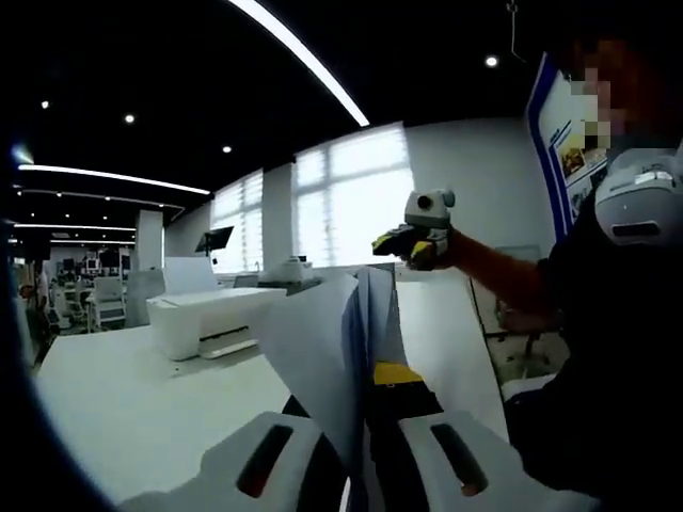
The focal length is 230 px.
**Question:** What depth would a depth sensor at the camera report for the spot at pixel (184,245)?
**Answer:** Approx. 4.48m

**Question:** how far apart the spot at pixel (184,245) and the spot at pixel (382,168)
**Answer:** Approx. 5.13m

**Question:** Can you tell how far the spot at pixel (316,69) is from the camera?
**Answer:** Approx. 1.37m

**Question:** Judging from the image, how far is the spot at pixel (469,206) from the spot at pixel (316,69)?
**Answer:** Approx. 2.05m

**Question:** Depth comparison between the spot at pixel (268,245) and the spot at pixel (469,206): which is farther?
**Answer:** The spot at pixel (268,245)

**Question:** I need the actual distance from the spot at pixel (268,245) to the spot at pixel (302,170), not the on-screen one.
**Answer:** Approx. 1.26m

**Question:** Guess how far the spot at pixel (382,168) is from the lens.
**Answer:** Approx. 2.65m

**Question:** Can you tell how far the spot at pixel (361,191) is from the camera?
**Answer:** Approx. 2.75m

